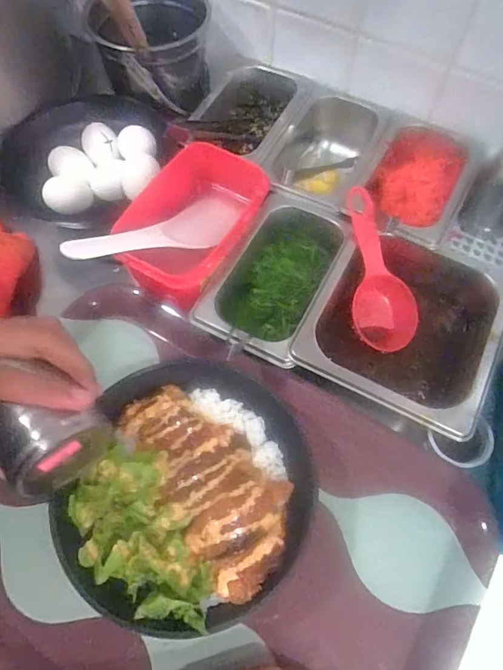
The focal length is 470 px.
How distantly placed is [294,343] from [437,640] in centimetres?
25.1

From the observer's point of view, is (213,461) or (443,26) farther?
(443,26)

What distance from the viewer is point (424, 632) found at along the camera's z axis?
1.165 feet

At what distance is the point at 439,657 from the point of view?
345 millimetres

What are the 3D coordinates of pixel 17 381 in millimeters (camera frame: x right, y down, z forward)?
(-133, 26, 264)

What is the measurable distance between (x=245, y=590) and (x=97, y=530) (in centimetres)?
10.7

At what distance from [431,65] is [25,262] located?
46.5 cm

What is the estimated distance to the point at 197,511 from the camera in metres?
0.329

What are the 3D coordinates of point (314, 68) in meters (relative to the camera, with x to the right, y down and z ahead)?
(0.074, -0.313, 0.546)

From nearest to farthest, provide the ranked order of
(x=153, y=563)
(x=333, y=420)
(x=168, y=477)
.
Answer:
1. (x=153, y=563)
2. (x=168, y=477)
3. (x=333, y=420)

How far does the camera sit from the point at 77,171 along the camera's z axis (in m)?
0.508

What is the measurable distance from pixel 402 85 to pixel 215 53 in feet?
0.721

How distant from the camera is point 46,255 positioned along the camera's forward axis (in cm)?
57.4

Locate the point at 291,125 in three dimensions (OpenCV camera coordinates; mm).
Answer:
(46, -237, 526)

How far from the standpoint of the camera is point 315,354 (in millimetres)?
398

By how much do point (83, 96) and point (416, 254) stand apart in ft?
1.345

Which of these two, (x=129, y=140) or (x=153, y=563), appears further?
(x=129, y=140)

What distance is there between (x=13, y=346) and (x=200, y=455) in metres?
0.151

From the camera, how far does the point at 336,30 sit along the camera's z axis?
0.512 metres

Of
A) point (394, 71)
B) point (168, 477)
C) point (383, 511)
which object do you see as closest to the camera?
point (168, 477)

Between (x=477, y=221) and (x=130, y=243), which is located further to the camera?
(x=477, y=221)

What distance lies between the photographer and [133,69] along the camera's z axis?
1.620 feet

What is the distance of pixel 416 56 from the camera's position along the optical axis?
0.484m
